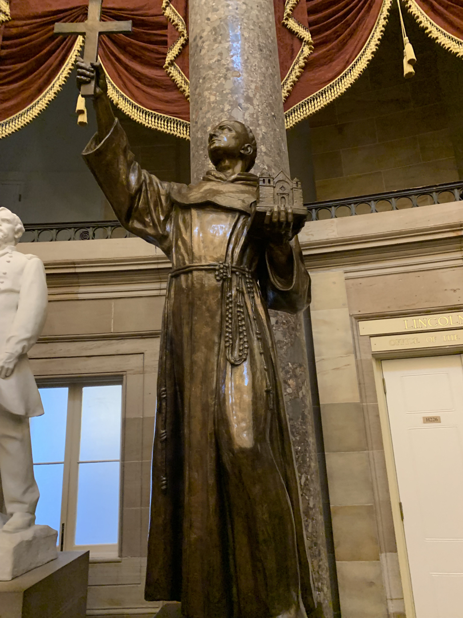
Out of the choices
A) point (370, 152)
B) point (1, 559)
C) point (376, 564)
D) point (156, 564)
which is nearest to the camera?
point (156, 564)

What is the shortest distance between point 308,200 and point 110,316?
159 inches

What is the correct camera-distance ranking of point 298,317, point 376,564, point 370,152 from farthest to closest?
point 370,152 > point 376,564 > point 298,317

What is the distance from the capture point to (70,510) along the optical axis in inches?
201

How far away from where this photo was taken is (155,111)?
463 cm

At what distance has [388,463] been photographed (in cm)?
471

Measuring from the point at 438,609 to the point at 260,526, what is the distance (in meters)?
3.76

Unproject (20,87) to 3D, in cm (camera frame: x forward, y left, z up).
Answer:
(479, 186, 195)

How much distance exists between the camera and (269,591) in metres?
1.44

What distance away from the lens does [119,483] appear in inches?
202

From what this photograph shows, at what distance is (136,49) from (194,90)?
1.55 m

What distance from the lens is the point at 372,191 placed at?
747 cm

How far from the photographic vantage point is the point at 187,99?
4.59 metres

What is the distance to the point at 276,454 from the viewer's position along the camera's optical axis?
5.24 feet

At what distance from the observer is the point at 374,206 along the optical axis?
5.49 metres

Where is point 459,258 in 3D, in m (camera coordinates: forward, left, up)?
(4.83, -2.03, 0.44)

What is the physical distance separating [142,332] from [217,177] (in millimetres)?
3344

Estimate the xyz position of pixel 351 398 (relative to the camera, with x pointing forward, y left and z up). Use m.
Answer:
(4.67, -1.03, -0.77)

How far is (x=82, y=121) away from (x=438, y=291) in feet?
10.7

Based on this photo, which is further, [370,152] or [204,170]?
[370,152]

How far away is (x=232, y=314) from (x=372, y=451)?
3324 mm

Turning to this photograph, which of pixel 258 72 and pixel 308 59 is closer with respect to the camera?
pixel 258 72

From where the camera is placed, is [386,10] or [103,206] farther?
[103,206]
